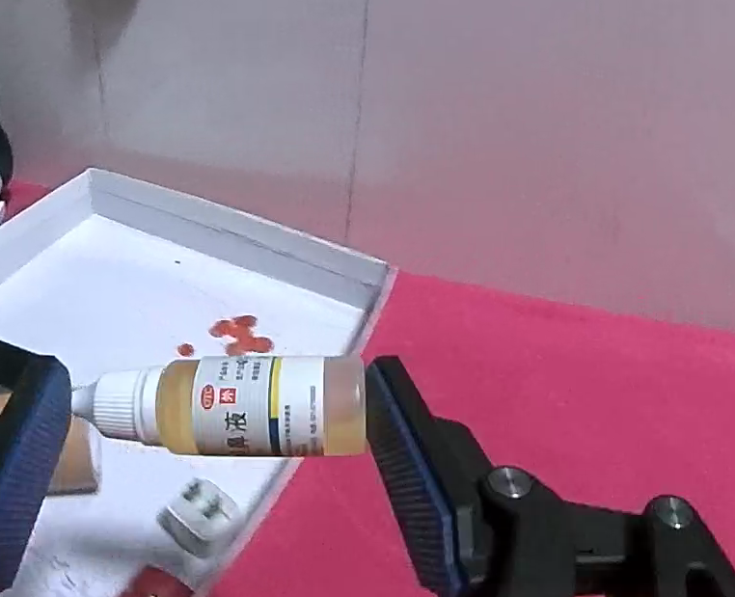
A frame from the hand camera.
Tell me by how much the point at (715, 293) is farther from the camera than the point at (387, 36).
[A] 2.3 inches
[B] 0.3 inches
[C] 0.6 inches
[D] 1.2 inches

A

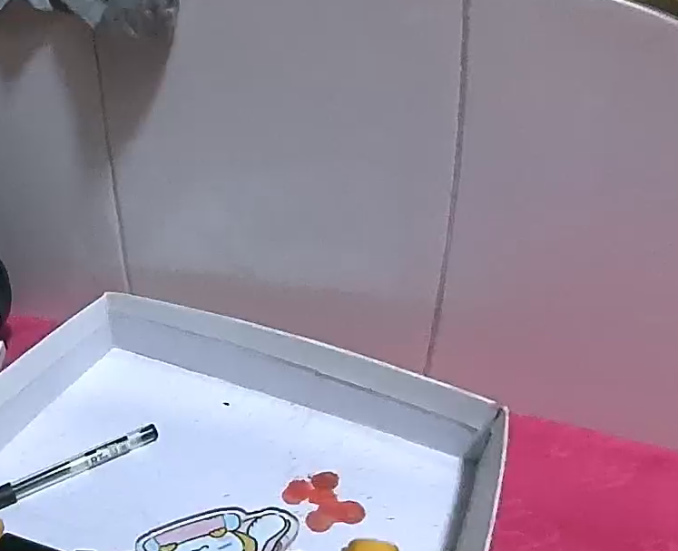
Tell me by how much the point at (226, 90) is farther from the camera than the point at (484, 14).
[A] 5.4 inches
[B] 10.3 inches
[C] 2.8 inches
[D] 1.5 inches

D

